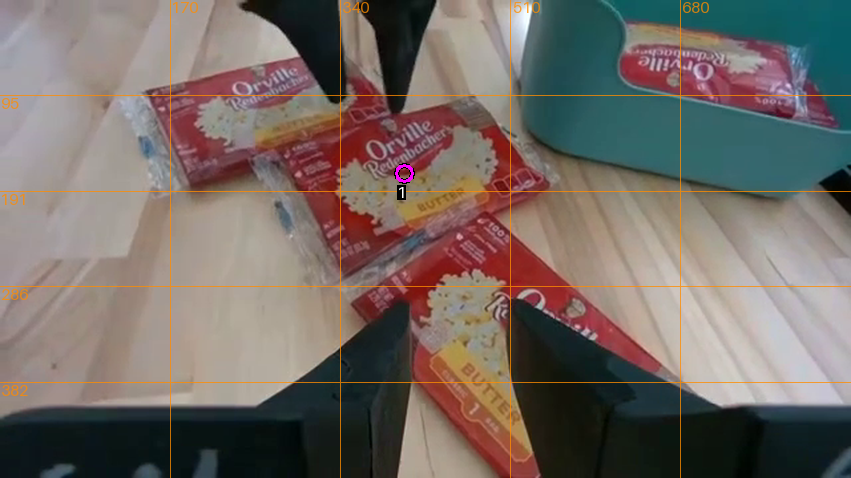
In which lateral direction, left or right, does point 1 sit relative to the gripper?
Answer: Left
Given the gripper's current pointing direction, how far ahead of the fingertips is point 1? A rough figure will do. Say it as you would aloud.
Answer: One hundred eighty-nine millimetres
